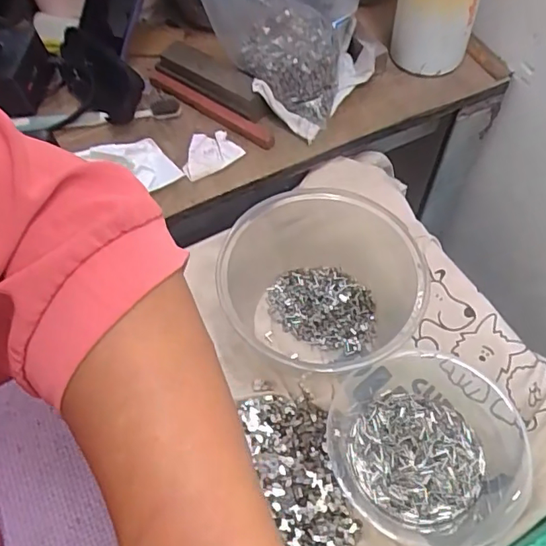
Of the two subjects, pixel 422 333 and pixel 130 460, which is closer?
pixel 130 460

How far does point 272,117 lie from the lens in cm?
48.2

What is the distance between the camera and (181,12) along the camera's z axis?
542 millimetres

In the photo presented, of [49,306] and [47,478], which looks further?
[47,478]

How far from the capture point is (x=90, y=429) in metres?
0.18

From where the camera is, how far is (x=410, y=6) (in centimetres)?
46.3

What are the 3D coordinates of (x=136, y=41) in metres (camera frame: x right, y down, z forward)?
(-0.145, -0.246, 0.560)

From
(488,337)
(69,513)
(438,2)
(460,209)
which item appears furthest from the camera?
(460,209)

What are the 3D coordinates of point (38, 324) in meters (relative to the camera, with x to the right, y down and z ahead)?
(-0.084, 0.019, 0.188)

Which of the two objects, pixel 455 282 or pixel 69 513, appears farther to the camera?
pixel 455 282

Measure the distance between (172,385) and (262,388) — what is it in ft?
0.72

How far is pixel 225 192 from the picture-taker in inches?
18.02

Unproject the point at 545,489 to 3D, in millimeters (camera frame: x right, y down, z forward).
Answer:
(178, 141, 343)

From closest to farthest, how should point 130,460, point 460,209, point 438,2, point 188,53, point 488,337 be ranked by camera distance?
point 130,460 < point 488,337 < point 438,2 < point 188,53 < point 460,209

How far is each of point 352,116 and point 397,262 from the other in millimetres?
148

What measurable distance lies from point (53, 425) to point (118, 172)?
0.830 ft

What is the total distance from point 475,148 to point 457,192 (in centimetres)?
7.0

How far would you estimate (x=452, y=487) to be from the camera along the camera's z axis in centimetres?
34.5

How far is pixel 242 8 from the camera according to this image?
0.47 m

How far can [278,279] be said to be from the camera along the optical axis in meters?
0.44

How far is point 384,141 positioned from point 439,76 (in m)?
0.09

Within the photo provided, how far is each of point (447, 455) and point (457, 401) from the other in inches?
1.98

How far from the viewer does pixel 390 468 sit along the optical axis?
352 mm
